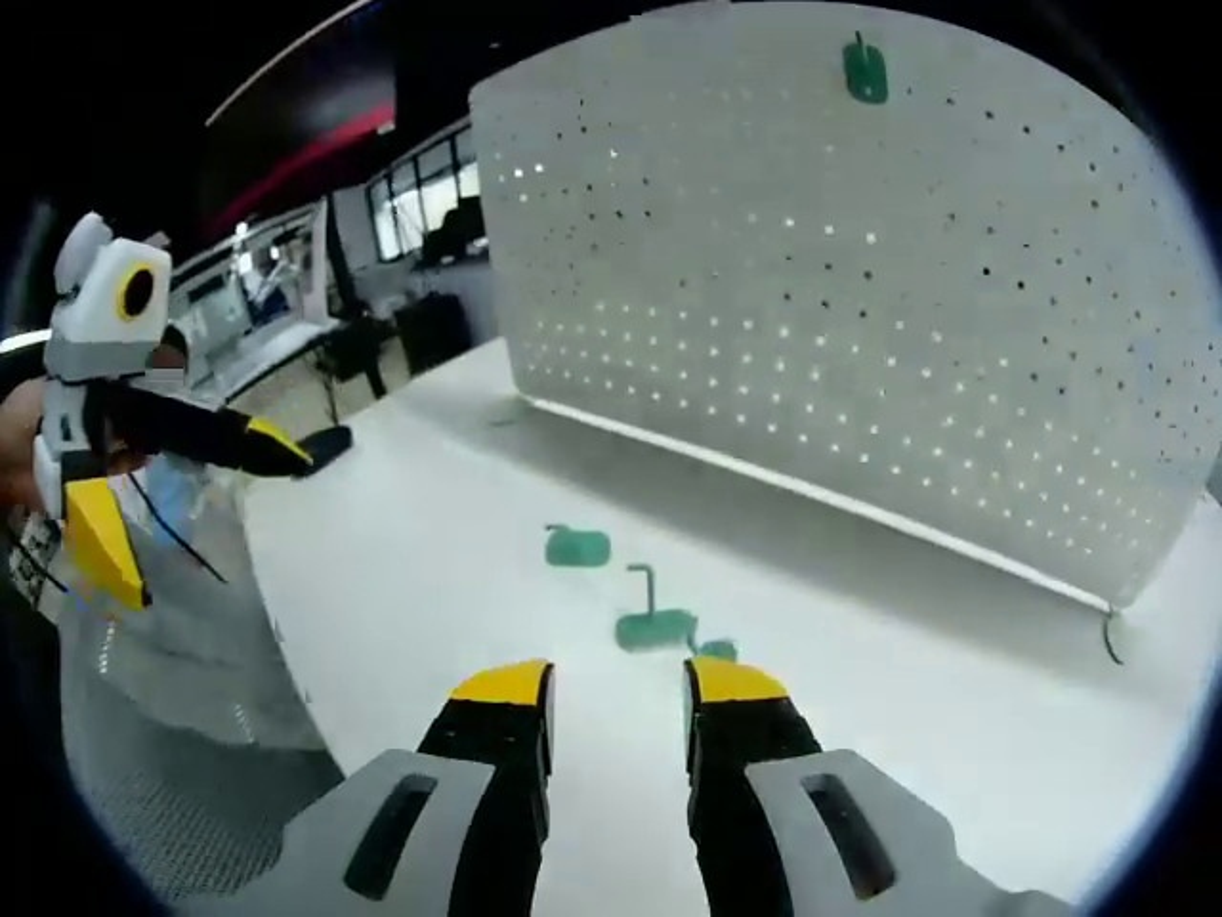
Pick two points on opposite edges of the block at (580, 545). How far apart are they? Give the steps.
True size ≈ 4.5 cm
Opposite edges: (545, 545), (610, 545)
Size in pixels = 610 − 545 = 65 px
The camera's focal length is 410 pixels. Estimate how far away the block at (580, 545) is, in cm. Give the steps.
Distance from the camera = focal length × true size ÷ size in pixels = 410 × 4.5 ÷ 65 = 28.4 cm
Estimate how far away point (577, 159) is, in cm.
24.8
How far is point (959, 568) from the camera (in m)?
0.22
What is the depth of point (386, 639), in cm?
22.2
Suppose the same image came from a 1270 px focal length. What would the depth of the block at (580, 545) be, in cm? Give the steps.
Distance from the camera = focal length × true size ÷ size in pixels = 1270 × 4.5 ÷ 65 = 87.9 cm
